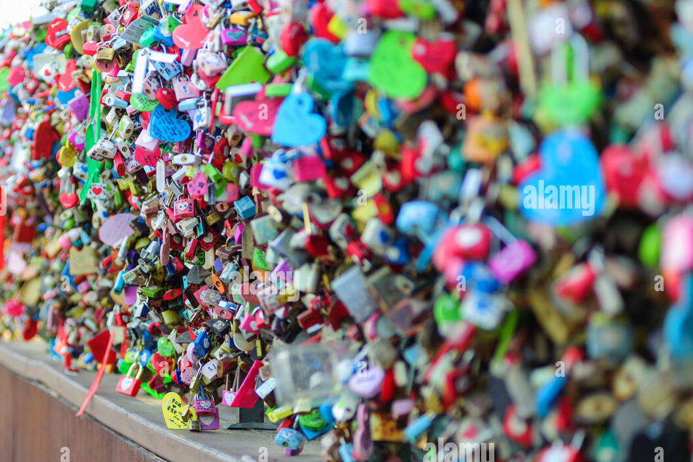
Operator: Would a ruler show the padlock at column 572, row 88 as wider than 0.35 ft?
Robot: Nope
Operator: How long is the padlock at column 572, row 88 physically?
Robot: 0.3 ft
Operator: To pick up the blue heart-shaped lock at column 564, row 182, how wide is it across?
Robot: 0.3 ft
Operator: Figure out whether the purple padlock at column 363, row 435 or the blue heart-shaped lock at column 564, row 182 is nearer the camera.
Robot: The blue heart-shaped lock
Operator: Tell me the distance from the viewpoint to the padlock at column 572, row 88.
Robot: 4.7 ft
Operator: How much is the distance from the padlock at column 572, row 88 to the purple padlock at column 363, row 435?
Robot: 1.9 ft
Operator: Give me a length estimate for the purple padlock at column 363, row 435.
Robot: 0.2 ft
